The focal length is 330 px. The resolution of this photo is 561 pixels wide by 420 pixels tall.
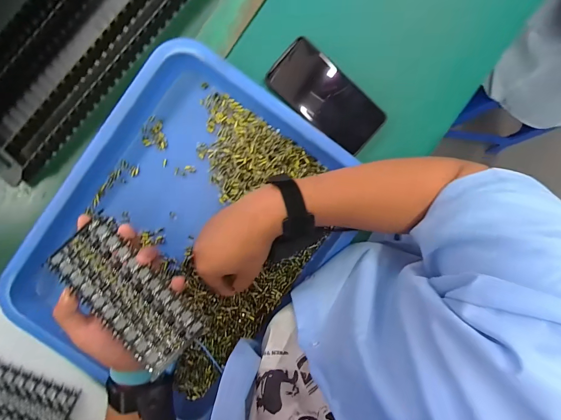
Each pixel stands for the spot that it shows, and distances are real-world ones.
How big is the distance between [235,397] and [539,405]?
244 mm

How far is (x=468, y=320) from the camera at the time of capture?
0.20m

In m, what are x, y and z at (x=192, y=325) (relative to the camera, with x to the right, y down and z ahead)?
(-0.091, 0.120, 0.332)

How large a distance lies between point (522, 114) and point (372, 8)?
517mm

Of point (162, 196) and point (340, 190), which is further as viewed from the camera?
point (162, 196)

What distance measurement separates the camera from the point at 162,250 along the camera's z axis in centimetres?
43.9

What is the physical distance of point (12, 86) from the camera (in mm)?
426

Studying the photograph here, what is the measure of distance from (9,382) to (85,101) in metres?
0.39

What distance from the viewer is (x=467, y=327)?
193 millimetres

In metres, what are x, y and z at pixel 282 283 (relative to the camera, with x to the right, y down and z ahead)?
(0.002, 0.102, 0.451)

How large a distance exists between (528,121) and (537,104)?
0.06 m

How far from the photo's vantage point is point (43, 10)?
42.2 cm

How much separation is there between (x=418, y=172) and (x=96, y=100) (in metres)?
0.43

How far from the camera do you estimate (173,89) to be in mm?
426

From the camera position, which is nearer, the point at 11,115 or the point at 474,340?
the point at 474,340

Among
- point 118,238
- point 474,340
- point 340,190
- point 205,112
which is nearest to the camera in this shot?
point 474,340

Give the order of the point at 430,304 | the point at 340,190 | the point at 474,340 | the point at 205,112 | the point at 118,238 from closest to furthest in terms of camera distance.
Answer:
1. the point at 474,340
2. the point at 430,304
3. the point at 118,238
4. the point at 340,190
5. the point at 205,112

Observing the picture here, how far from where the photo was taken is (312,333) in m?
0.35

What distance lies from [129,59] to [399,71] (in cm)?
36.8

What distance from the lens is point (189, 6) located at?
17.49 inches

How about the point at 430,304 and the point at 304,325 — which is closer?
the point at 430,304

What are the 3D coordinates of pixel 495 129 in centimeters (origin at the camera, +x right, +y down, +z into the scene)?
(68.2, -25.6, 107.9)

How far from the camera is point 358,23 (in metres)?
0.43
